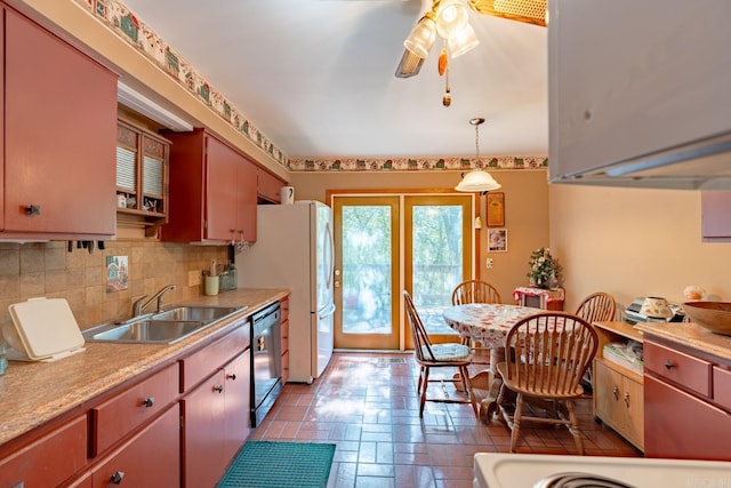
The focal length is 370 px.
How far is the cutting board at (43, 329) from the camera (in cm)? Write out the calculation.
Endpoints: (2, 333), (82, 333)
True span ≈ 29.3 cm
Apparent span = 82 - 2 = 80 px
Depth = focal length · true span / apparent span = 370 · 29.3 / 80 = 135.5 cm
